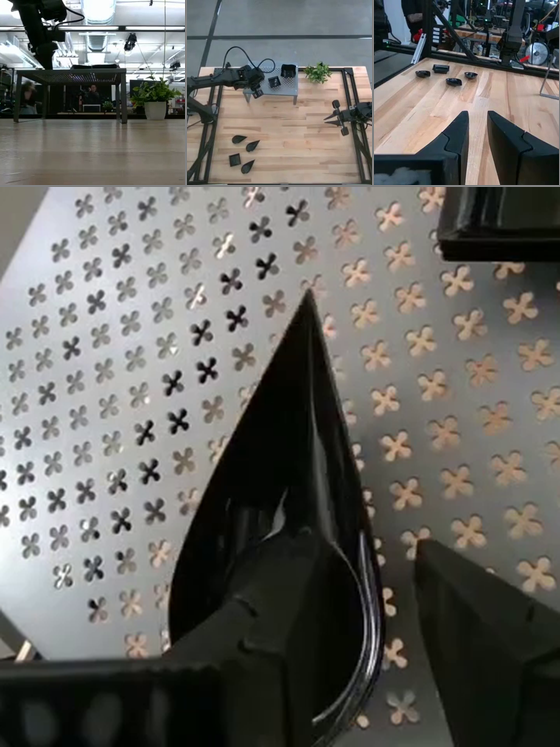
How far sideways must you move the gripper to be aligned with the glossy black leaf-shaped mini plate near (285, 514)? Reply in plain English.
Measured left/right from the fingertips, the glossy black leaf-shaped mini plate near (285, 514) sits 2.0 centimeters to the left.
In the gripper's own frame, what's the up/down move from the current aim to the glossy black leaf-shaped mini plate near (285, 514)? Reply in plain English.
Viewed through the wrist-mounted camera, the glossy black leaf-shaped mini plate near (285, 514) is displaced vertically from the gripper's boresight by 0.9 centimeters up.
Need depth of the glossy black leaf-shaped mini plate near (285, 514) from the camera. Reply in plain English.
The range from the camera to the glossy black leaf-shaped mini plate near (285, 514) is 11.1 centimeters.
